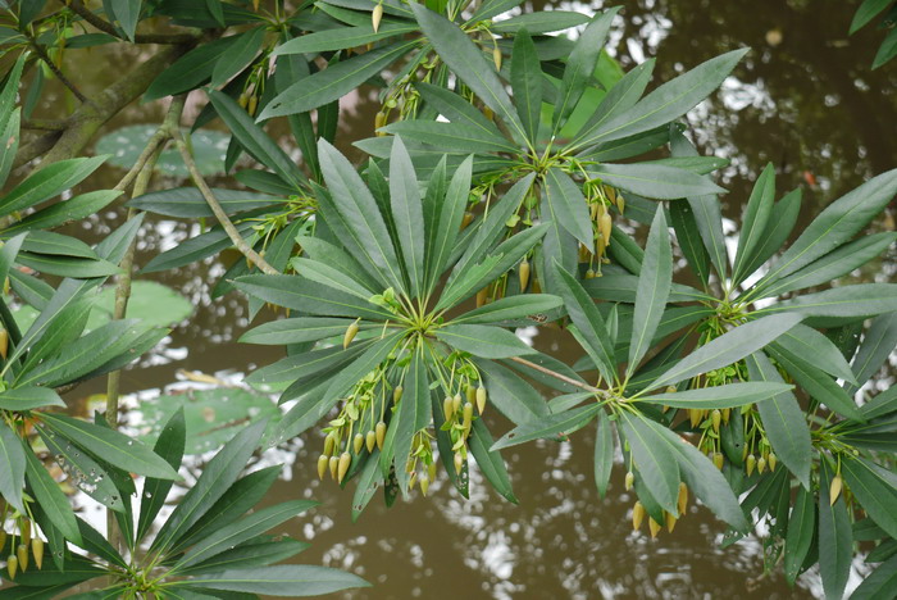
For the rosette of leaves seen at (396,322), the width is 225 mm.
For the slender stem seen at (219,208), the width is 8 mm.
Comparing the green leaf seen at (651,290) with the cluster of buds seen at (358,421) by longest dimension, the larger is the green leaf.
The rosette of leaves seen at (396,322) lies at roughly 1017 mm from the camera.
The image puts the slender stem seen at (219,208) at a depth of 1222 mm.
